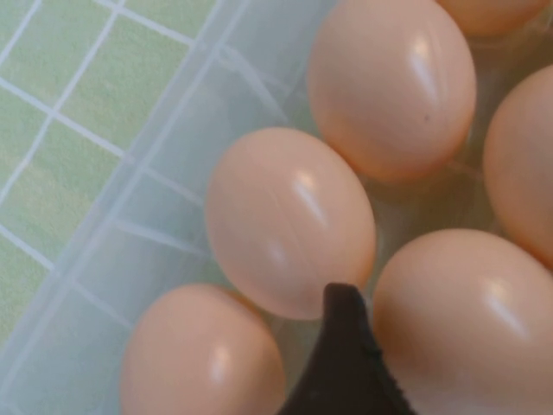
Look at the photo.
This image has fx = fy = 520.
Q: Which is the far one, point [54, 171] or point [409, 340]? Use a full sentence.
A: Depth comparison of point [54, 171] and point [409, 340]: the farther is point [54, 171].
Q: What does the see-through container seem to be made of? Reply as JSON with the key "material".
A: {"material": "plastic"}
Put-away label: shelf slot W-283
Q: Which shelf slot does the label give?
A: W-283
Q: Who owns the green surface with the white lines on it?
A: Can't tell from the photo
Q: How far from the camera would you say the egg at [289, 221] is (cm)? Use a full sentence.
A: Relative to the camera, the egg at [289, 221] sits at a depth of 11.6 cm.
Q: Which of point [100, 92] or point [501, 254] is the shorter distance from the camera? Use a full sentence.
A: Of point [100, 92] and point [501, 254], nearest the camera position is point [501, 254].
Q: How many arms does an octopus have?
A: Eight
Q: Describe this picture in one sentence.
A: Several light brown eggs sit in a clear container on a green surface with a white grid, with a dark gripper tip at the bottom edge.
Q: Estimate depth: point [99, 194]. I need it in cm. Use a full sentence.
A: The z-distance from the camera to point [99, 194] is 18.9 cm.
